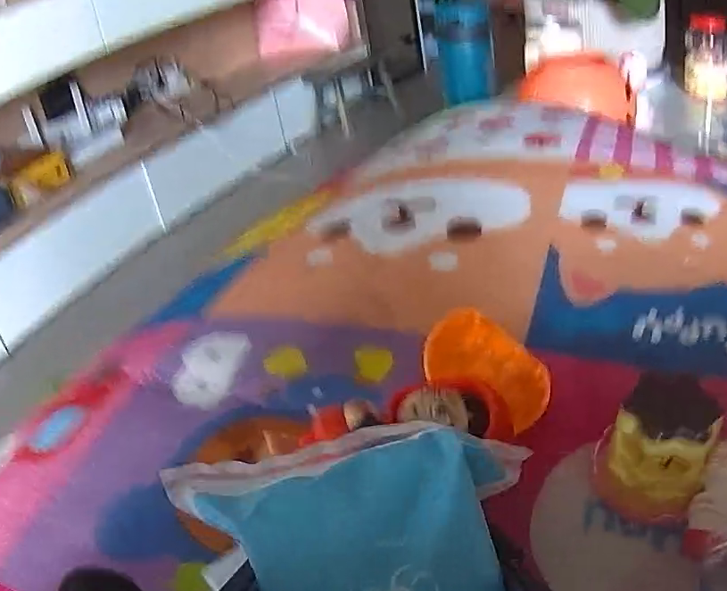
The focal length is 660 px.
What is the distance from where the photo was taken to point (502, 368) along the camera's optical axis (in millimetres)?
267

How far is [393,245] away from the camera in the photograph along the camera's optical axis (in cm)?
40.4

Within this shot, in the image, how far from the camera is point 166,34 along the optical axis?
199.5 centimetres

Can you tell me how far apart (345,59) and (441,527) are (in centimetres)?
231.3

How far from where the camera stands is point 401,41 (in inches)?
105.04

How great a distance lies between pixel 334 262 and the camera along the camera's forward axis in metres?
0.404

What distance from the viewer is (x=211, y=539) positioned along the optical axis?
257 millimetres

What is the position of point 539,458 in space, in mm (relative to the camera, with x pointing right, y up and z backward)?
(74, -67, -267)

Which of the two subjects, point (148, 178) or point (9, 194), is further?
point (148, 178)

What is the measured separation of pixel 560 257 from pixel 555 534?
0.595ft

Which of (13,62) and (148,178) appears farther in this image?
(148,178)

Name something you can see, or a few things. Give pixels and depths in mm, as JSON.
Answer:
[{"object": "blue bottle", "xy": [465, 51], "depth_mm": 724}, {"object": "jar", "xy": [708, 54], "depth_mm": 974}, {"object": "orange toy", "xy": [486, 371], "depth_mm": 266}, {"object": "colourful cartoon mat", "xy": [643, 277], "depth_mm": 346}, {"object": "yellow printed toy", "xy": [665, 455], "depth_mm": 219}]

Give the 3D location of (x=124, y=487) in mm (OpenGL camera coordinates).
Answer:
(-113, -86, -287)

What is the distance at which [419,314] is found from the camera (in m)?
0.350

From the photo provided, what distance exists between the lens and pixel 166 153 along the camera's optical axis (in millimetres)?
1756

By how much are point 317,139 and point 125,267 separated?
813 millimetres

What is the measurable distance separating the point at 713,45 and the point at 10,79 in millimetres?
1459

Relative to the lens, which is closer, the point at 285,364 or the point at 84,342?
the point at 285,364
